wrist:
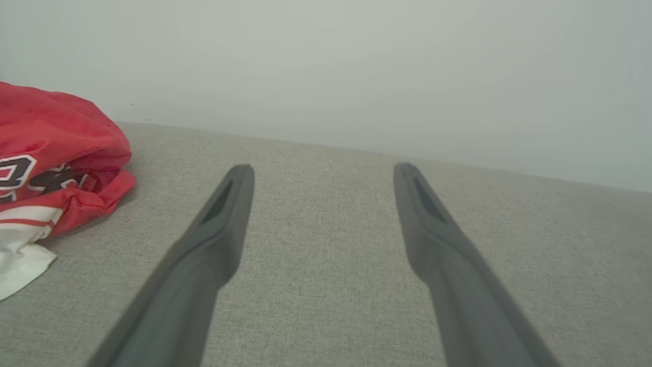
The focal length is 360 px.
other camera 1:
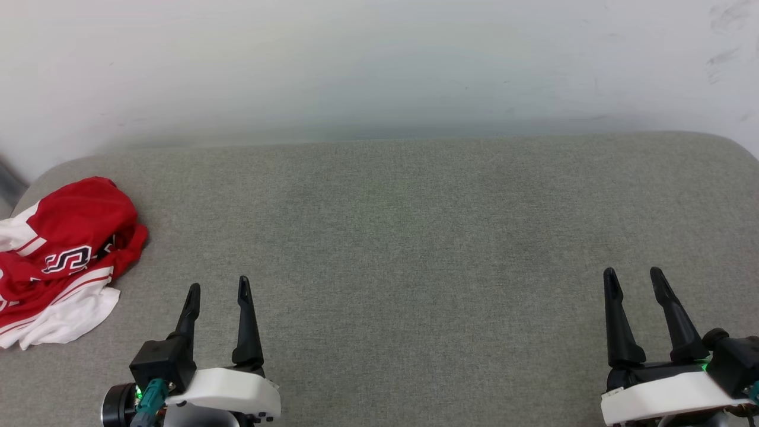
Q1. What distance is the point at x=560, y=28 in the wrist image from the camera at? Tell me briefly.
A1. Close to 0.544 meters.

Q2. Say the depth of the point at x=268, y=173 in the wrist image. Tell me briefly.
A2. Looks like 0.402 meters.

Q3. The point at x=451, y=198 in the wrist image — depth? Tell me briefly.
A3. The depth is 0.398 meters.

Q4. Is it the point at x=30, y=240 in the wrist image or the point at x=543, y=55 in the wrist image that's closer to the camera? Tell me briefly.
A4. It's the point at x=30, y=240 in the wrist image.

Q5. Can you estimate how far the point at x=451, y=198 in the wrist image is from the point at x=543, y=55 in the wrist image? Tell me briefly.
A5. I'd say 0.369 meters.

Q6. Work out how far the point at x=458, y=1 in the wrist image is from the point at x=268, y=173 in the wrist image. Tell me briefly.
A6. About 0.416 meters apart.

